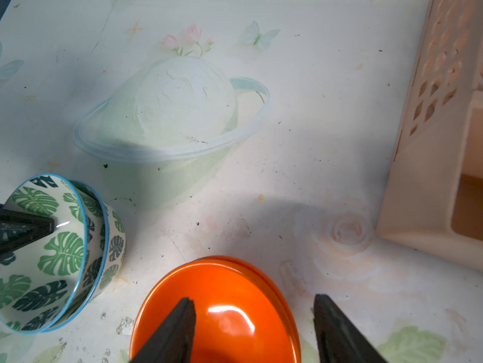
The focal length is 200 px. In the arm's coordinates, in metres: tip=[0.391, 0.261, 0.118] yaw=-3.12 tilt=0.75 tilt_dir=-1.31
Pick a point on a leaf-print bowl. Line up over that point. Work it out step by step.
Leaf-print bowl: at (33, 279)
Spot straight below the gripper: (259, 287)
Error right in the image: about -0.229 m
Error up in the image: about -0.007 m, ignoring height (the point only appears above the landing spot because of the viewpoint)
Image right, in the arm's axes = (cos(yaw), sin(yaw)) = (cos(-3.12), sin(-3.12)) = (-1.000, -0.022)
Image up, in the arm's axes = (-sin(yaw), cos(yaw)) = (0.022, -1.000)
Move = error right * image right + error up * image up = -0.229 * (-1.000, -0.022) + (-0.007) * (0.022, -1.000) = (0.229, 0.012) m
Target = tip + move = (0.391, 0.261) + (0.229, 0.012) = (0.620, 0.273) m
Distance to move = sqrt(0.229^2 + 0.012^2) = 0.229 m
Lined up before moving (within 0.02 m)? 0.229 >= 0.02, so no
